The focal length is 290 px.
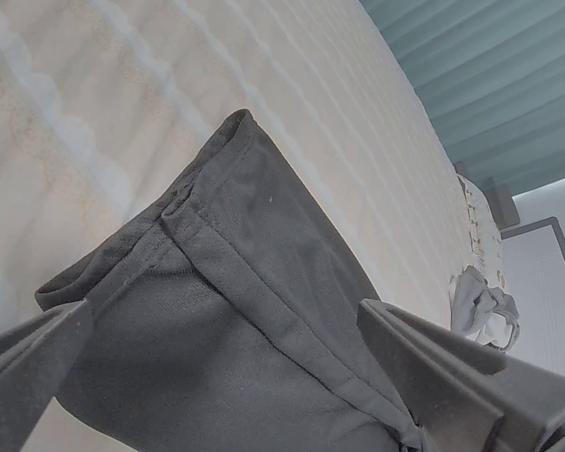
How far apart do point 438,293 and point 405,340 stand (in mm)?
554

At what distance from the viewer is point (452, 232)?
0.84 metres

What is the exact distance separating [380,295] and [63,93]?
349 mm

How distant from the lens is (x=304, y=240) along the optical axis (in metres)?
0.21

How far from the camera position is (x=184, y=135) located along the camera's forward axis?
168 millimetres

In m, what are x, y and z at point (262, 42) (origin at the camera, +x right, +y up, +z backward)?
(-0.015, 0.190, -0.265)

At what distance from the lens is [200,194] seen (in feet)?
0.47

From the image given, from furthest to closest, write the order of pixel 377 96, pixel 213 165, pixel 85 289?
pixel 377 96 > pixel 213 165 > pixel 85 289

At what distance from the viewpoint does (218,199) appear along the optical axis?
0.15 m

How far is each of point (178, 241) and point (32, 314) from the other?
0.234ft

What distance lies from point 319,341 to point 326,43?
43.3 centimetres

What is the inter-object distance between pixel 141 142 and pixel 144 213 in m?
0.04

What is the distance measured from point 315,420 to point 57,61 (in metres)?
0.28

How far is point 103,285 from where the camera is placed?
10.2 cm

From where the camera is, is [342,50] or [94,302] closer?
[94,302]

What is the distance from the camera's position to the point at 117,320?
0.355 feet

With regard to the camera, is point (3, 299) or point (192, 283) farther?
point (192, 283)

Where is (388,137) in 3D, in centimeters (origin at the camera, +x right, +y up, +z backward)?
(20.3, 15.8, -52.6)

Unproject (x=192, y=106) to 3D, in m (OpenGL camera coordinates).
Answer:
(-0.059, 0.079, -0.177)

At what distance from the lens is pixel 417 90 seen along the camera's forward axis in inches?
57.24

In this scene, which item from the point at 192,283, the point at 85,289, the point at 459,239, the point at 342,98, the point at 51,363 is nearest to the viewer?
the point at 51,363

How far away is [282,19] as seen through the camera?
32.1cm

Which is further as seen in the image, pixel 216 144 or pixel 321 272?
pixel 321 272
